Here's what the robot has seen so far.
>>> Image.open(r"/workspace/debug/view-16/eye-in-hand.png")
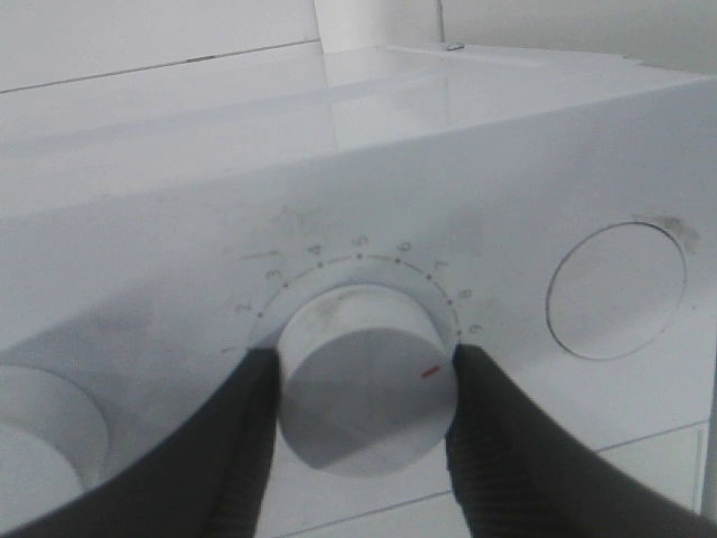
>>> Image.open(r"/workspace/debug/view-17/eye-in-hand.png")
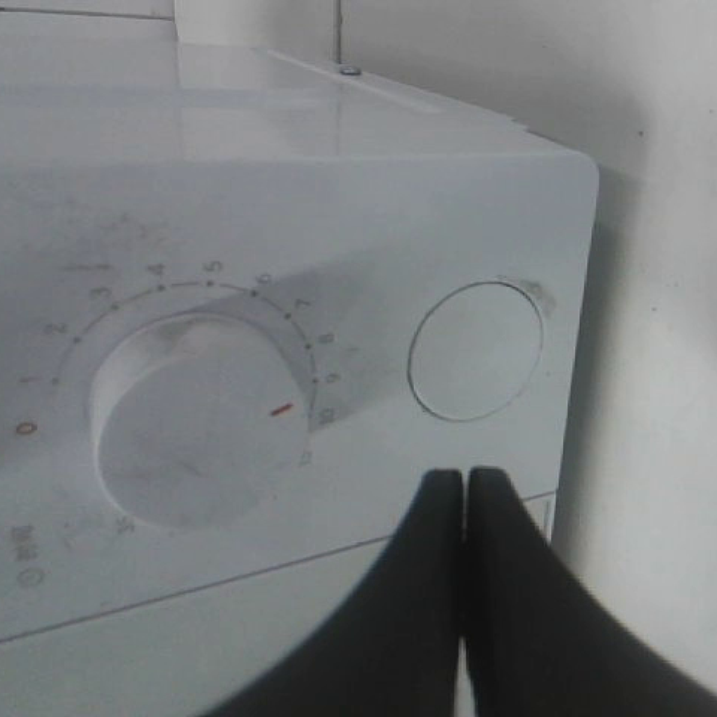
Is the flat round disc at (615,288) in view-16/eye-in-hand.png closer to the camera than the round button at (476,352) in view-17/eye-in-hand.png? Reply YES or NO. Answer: YES
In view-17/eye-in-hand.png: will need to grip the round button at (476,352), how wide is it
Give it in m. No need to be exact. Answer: Around 0.04 m
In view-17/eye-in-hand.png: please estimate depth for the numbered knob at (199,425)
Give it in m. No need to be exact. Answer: Around 0.14 m
